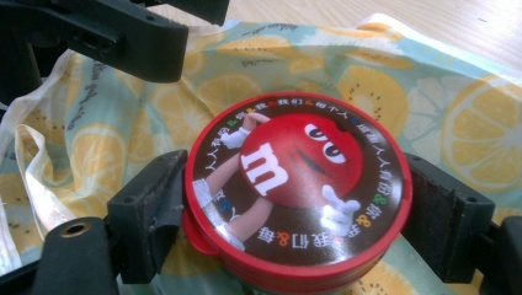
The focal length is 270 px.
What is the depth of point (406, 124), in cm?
11.9
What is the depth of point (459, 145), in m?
0.107
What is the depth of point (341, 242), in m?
0.062
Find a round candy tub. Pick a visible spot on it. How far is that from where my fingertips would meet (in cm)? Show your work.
Where the fingertips would meet: pixel (281, 163), depth ≈ 11.2 cm
Round candy tub: pixel (298, 181), depth ≈ 7.1 cm
Forward = object depth − fingertip depth = 7.1 − 11.2 = -4.1 cm
Right of the fingertips ≈ 0.1 cm
Down from the fingertips ≈ 0.2 cm
Total distance = √(forward² + right² + down²) = √((-4.1)² + 0.1² + 0.2²) = 4.1 cm
